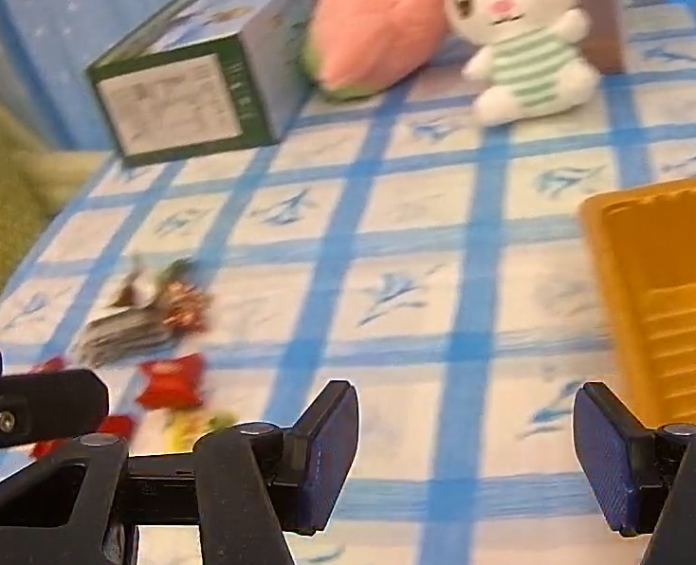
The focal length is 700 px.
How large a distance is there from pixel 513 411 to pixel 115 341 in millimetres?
302

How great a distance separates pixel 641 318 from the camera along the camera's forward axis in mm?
403

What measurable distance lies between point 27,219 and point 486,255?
1155mm

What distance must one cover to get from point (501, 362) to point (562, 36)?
1.014 ft

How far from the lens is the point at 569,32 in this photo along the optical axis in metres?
0.563

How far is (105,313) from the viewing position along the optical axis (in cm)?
58.5

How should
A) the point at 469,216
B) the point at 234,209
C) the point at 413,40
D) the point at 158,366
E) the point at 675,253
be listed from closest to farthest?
1. the point at 675,253
2. the point at 158,366
3. the point at 469,216
4. the point at 234,209
5. the point at 413,40

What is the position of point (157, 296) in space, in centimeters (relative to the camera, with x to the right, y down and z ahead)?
(-14.4, 1.2, 52.5)

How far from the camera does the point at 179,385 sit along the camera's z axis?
0.463 meters

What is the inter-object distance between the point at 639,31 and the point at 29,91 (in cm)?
130.9

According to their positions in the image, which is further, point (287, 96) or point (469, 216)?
point (287, 96)

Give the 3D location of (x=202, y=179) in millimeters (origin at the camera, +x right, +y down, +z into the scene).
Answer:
(-150, -102, 711)

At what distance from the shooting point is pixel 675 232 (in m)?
0.401

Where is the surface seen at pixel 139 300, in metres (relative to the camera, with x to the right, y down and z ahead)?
(-0.151, 0.014, 0.502)

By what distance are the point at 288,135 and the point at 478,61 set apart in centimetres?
22.1

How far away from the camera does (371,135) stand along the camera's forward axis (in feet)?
2.249

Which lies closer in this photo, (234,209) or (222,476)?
(222,476)

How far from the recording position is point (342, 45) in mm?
682

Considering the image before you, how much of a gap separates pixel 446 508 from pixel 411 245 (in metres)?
0.229

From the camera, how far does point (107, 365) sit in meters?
0.531

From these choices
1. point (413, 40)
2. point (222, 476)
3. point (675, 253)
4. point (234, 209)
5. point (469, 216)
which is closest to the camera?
point (222, 476)

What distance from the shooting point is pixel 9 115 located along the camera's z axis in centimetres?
147.4

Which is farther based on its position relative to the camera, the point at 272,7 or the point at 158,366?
the point at 272,7
